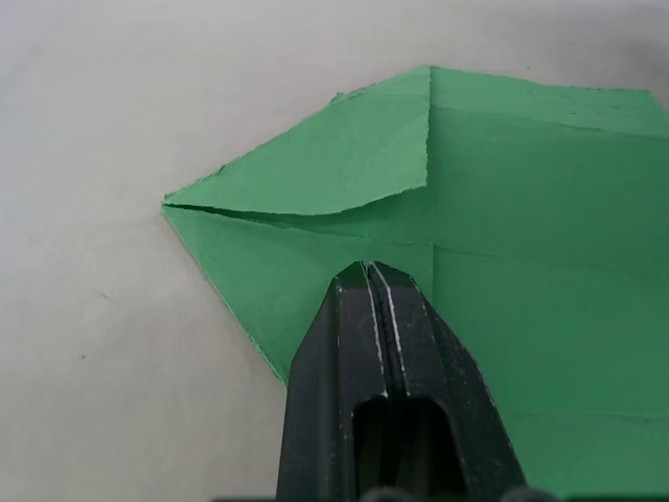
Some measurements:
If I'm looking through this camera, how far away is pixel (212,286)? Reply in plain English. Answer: The range from the camera to pixel (212,286) is 0.101m.
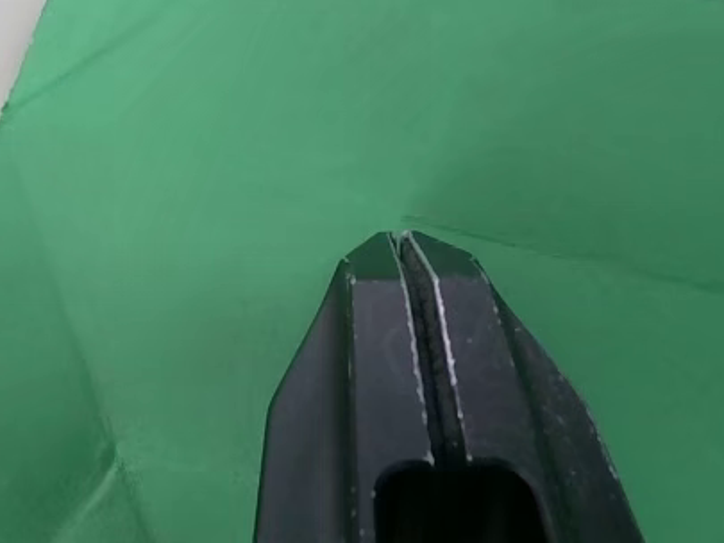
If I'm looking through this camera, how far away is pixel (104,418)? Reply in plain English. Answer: The range from the camera to pixel (104,418) is 0.098m.
